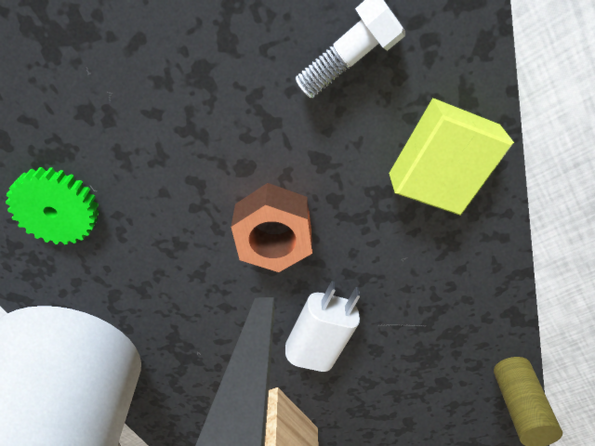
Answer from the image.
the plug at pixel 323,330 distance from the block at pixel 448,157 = 0.104 meters.
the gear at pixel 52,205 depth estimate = 0.203 meters.
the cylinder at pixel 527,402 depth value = 0.254 meters.
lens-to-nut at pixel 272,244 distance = 0.216 meters.
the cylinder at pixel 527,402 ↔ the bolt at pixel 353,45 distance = 0.210 meters.
